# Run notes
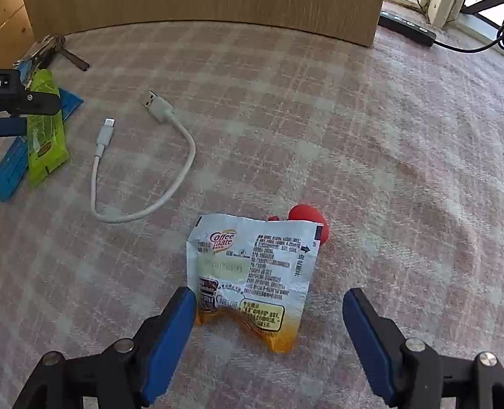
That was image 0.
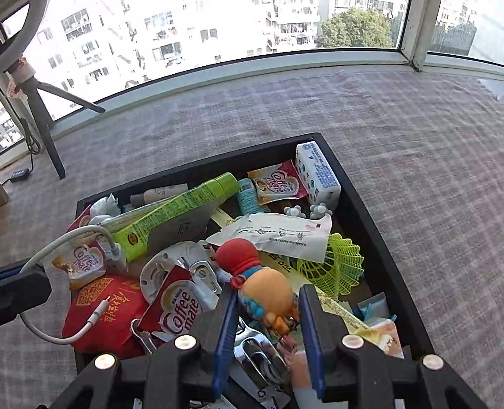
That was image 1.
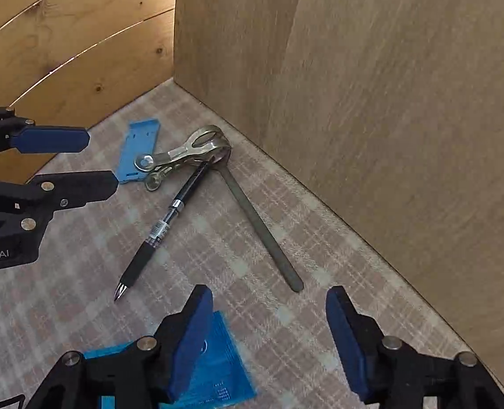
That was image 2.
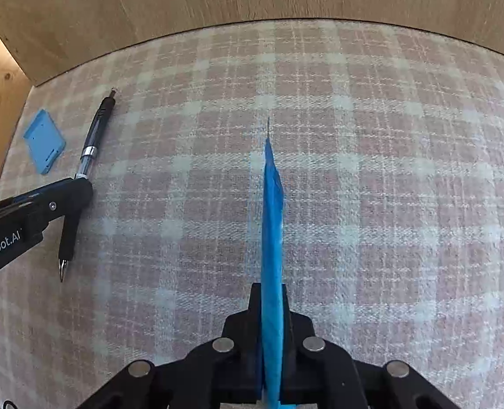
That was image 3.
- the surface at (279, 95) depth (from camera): 15.6 cm
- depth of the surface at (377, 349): 10.9 cm
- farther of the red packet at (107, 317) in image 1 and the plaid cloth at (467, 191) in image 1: The plaid cloth
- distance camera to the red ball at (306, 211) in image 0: 13.0 cm
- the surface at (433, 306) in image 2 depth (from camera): 16.4 cm
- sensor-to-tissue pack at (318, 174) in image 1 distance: 27.2 cm
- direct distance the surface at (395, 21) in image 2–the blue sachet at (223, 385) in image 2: 23.6 cm
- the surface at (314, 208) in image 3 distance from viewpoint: 13.4 cm
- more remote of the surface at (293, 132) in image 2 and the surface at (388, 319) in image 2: The surface at (293, 132) in image 2
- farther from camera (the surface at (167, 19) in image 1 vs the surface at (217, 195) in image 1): The surface at (167, 19) in image 1
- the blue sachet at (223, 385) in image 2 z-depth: 14.7 cm
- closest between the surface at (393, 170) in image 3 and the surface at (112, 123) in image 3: The surface at (393, 170) in image 3
